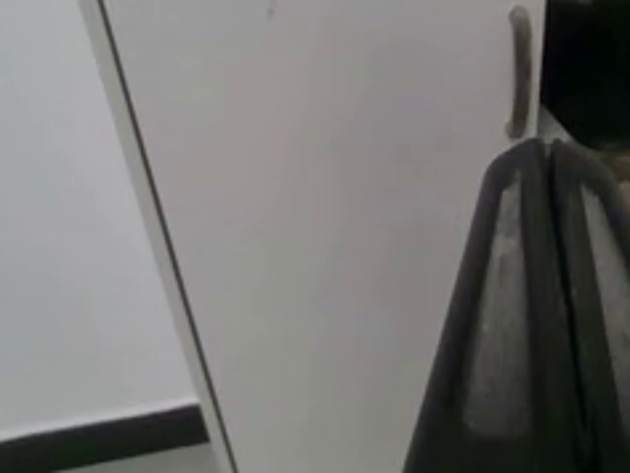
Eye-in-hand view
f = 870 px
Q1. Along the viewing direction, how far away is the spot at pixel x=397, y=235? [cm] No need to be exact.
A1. 51

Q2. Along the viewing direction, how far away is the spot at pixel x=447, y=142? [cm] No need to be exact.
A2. 48

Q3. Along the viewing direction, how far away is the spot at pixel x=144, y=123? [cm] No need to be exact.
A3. 44

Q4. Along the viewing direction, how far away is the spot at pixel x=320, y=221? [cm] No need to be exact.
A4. 50

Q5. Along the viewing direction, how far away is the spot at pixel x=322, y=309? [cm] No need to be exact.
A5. 55

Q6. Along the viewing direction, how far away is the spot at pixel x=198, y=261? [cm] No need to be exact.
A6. 50

